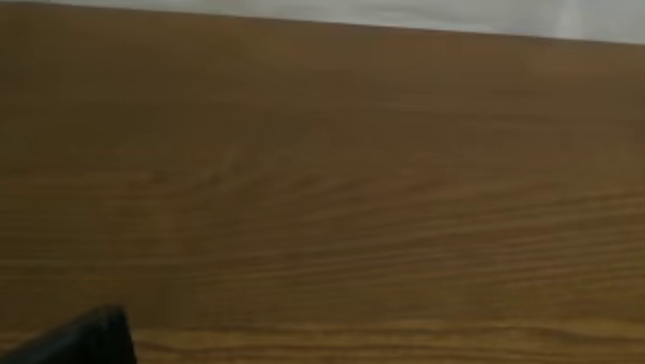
Which of pixel column 325, row 306 and pixel column 497, row 57 is at the greater distance from the camera?
Answer:
pixel column 497, row 57
Distance from pixel column 14, row 14 to pixel column 379, row 79?
Answer:
34.4 cm
Depth estimate for pixel column 203, row 85, please.
Answer:
51.0 cm
Estimate the camera's range to pixel column 14, row 14.
Answer:
59.4 cm
Is pixel column 621, row 29 more in the foreground than pixel column 480, row 136?
Answer:
no
I'm checking: pixel column 379, row 79 further than 70 cm from the camera?
Answer:
no
How far would I have to move to get from pixel column 325, row 306 to pixel column 497, row 57 in a straight line?
Answer:
35.7 cm
